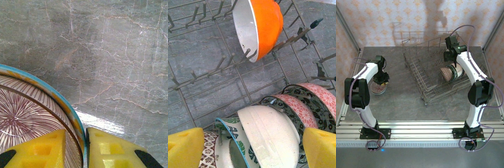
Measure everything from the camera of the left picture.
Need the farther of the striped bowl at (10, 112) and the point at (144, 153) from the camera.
The farther one is the striped bowl at (10, 112).

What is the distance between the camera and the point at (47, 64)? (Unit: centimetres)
Depth: 12.5 centimetres.

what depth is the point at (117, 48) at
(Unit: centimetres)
About 12.5 centimetres from the camera.

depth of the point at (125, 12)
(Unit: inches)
Its depth is about 4.5 inches.

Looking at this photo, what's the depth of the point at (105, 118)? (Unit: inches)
6.0 inches from the camera.

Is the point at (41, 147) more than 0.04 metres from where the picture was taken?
yep

